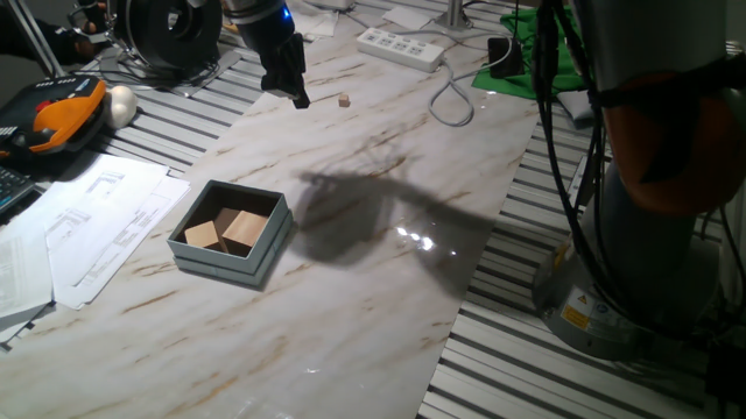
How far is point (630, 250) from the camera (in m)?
0.662
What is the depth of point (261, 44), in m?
0.728
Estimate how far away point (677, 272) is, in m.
0.667
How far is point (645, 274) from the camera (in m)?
0.663
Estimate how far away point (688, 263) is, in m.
0.668
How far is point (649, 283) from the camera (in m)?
0.671
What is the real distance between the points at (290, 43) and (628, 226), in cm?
52.0
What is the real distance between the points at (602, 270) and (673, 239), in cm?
9.0
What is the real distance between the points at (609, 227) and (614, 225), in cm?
0.7
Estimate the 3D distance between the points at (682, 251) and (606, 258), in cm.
8.7
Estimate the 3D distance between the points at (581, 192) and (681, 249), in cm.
13.9
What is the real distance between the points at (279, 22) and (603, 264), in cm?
52.8
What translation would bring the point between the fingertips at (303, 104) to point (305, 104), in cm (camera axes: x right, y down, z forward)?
0.6, 0.3, -1.5
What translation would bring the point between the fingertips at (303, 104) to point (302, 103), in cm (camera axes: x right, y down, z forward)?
0.1, 0.2, -1.9
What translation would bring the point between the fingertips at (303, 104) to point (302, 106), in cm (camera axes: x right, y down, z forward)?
0.1, 0.7, -2.0
